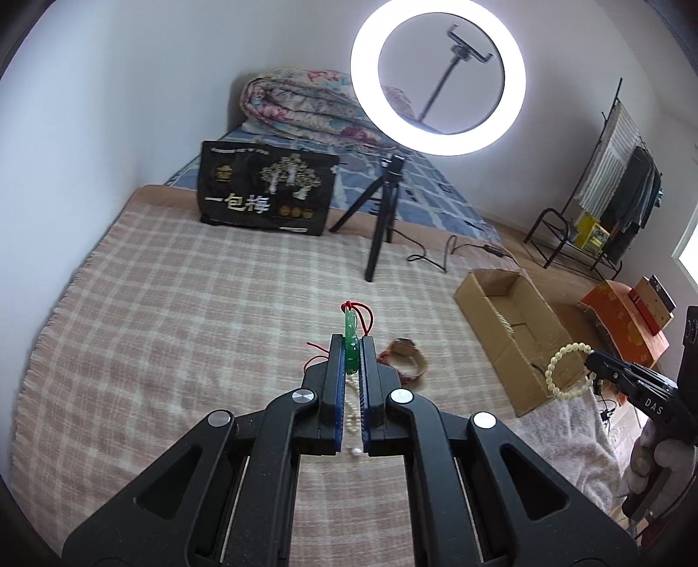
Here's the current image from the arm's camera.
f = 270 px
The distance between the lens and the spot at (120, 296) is 0.256 m.
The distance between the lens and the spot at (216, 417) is 0.065 m.
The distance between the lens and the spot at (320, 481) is 0.194 m.
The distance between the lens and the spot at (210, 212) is 0.408 m.
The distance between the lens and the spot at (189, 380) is 0.226 m.
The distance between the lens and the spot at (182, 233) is 0.382 m.
